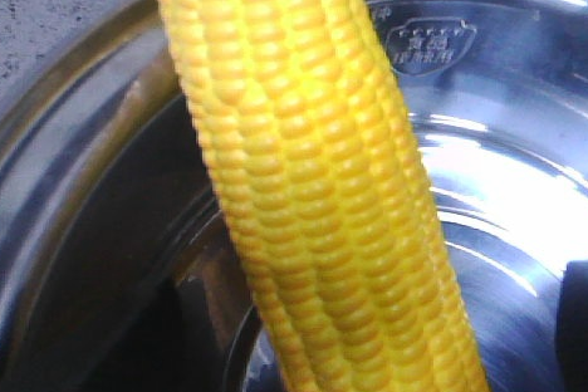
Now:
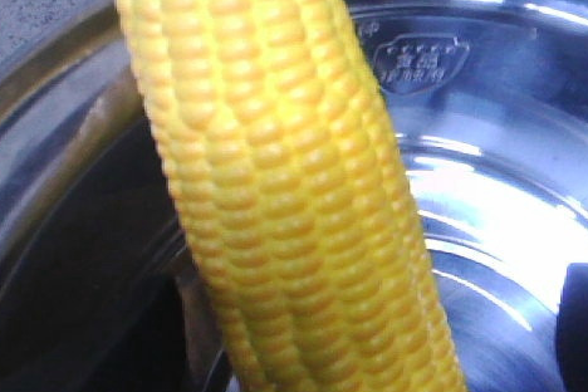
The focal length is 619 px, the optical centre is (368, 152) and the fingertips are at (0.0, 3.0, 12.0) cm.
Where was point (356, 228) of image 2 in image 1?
[372, 191]
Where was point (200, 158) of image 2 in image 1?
[232, 130]
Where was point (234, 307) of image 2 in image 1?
[265, 264]
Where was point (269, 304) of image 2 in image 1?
[296, 258]
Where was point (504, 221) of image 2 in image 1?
[511, 195]
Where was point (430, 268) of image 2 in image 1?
[441, 235]
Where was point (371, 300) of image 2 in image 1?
[387, 256]
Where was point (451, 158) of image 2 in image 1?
[459, 135]
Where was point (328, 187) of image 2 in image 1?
[347, 155]
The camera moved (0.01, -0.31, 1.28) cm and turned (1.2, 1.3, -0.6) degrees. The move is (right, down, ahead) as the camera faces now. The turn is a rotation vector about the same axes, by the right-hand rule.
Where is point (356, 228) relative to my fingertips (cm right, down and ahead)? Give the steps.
Match in image 1: (372, 191)
Lens distortion: small
With the camera's turn undone = (372, 191) rotated by (-1.2, -1.3, 0.6) degrees = (357, 204)
Disparity in y = 204 − 228 = -24 px
Pixels from centre = 204 − 152 = 52 px
Depth = (focal length × move down − pixels from centre × move ahead) / disparity = (619 × (-0.31) − 52 × 1.28) / (-24) = (-191.89 − 66.56) / (-24) = -258.45 / (-24) = 10.8 cm
Right of the camera = (x − centre x) × depth / focal length = (356 − 368) × 10.8 / 619 = -0.2 cm
Down from the camera = (y − centre y) × depth / focal length = (228 − 152) × 10.8 / 619 = 1.3 cm
From the fingertips = (right, down, depth) − fingertips = (-0.2, 1.3, 10.8) − (0.0, 3.0, 12.0) = (-0.2, -1.7, -1.2) cm
Would closing now pinch that exact spot? no
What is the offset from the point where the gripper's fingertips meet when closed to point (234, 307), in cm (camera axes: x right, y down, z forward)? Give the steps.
Match in image 1: (265, 264)
Lens distortion: small
With the camera's turn undone = (265, 264) rotated by (-1.2, -1.3, 0.6) degrees = (249, 277)
Disparity in y = 277 − 307 = -30 px
Pixels from centre = 277 − 152 = 125 px
Depth = (focal length × move down − pixels from centre × move ahead) / disparity = (619 × (-0.31) − 125 × 1.28) / (-30) = (-191.89 − 160) / (-30) = -351.89 / (-30) = 11.7 cm
Right of the camera = (x − centre x) × depth / focal length = (234 − 368) × 11.7 / 619 = -2.5 cm
Down from the camera = (y − centre y) × depth / focal length = (307 − 152) × 11.7 / 619 = 2.9 cm
From the fingertips = (right, down, depth) − fingertips = (-2.5, 2.9, 11.7) − (0.0, 3.0, 12.0) = (-2.5, -0.1, -0.3) cm
Would closing now pinch that exact spot? maybe
